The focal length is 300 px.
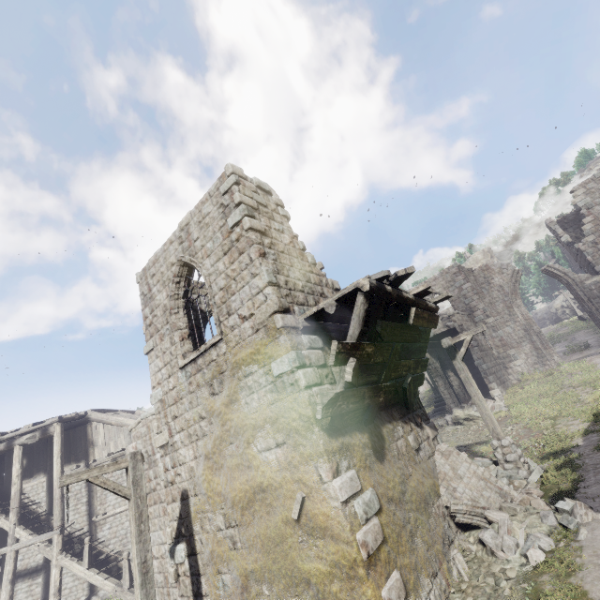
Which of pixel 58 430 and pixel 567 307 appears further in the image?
pixel 567 307

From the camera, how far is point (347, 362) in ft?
19.3

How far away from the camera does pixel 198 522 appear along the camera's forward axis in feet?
24.7

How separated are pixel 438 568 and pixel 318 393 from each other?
14.6 ft

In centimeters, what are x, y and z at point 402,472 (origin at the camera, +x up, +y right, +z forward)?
(-409, 244, 714)

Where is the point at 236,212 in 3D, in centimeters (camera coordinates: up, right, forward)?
(234, -169, 801)

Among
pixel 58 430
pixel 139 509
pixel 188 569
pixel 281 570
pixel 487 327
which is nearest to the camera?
pixel 281 570

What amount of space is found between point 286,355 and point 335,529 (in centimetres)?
316

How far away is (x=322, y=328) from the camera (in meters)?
7.57

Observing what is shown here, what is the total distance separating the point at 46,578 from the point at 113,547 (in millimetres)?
3642

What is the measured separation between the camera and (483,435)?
48.9ft

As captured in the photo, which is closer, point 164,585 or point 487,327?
point 164,585

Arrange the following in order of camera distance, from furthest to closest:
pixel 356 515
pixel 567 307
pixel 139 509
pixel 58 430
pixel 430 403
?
pixel 567 307
pixel 430 403
pixel 58 430
pixel 139 509
pixel 356 515

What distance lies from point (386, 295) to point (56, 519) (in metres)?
19.7

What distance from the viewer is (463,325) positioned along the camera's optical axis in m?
22.2

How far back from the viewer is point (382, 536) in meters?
5.49

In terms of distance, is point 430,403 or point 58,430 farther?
point 430,403

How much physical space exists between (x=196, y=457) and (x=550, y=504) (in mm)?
9011

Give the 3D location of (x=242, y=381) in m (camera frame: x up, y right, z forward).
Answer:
(-1.94, -1.38, 7.16)

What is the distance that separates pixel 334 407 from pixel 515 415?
14.8 meters

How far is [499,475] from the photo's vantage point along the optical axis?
8.98 meters

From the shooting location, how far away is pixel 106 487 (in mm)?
6254

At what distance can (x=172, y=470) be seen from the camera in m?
8.54
